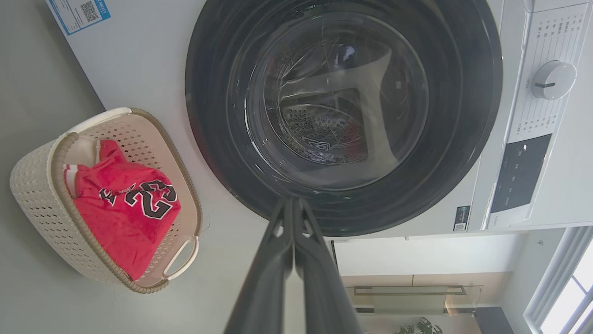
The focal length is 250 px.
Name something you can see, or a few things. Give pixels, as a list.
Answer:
- drum [323,130]

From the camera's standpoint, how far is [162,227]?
1.093ft

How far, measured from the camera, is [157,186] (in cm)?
33.7

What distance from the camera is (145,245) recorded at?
1.026 feet

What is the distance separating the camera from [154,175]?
33.9 centimetres

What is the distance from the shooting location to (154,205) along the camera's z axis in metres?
0.330

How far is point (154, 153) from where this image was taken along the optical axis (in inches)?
15.65

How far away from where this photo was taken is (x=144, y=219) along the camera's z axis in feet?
1.040

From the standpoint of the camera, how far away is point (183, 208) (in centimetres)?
40.9
